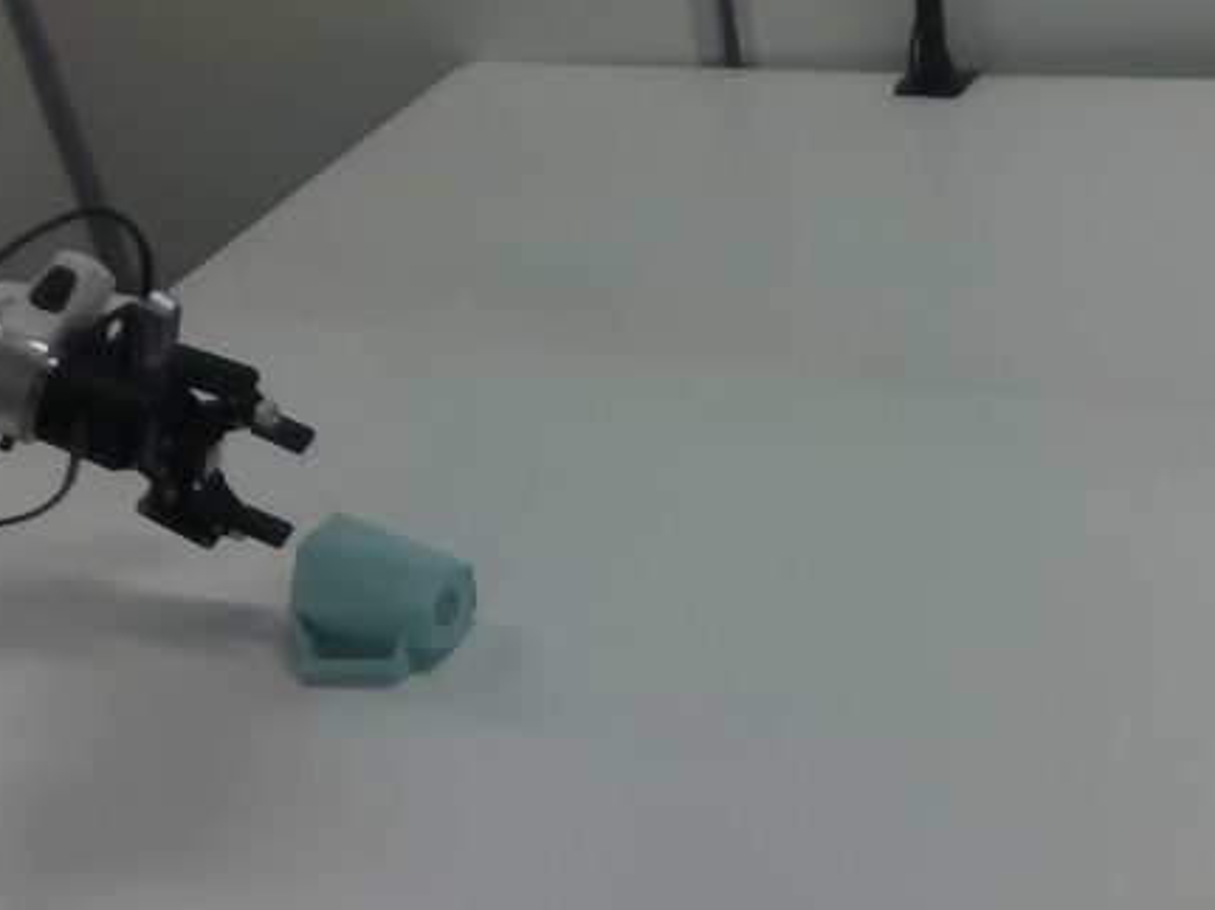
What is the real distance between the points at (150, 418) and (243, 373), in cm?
7.5
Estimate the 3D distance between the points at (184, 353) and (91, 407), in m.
0.071
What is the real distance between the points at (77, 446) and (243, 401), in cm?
12.1
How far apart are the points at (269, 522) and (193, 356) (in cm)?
13.5
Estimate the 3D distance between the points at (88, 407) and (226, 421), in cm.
9.1
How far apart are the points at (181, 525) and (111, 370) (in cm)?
12.3
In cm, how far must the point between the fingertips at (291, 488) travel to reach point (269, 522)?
4.4
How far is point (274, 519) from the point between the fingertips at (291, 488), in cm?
4.4
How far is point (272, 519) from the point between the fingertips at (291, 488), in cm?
4.4
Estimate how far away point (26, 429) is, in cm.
113.2
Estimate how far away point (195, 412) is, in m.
1.133
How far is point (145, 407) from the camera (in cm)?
112.6
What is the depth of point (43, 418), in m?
1.128
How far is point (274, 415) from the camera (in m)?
1.117
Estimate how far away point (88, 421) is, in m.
1.116
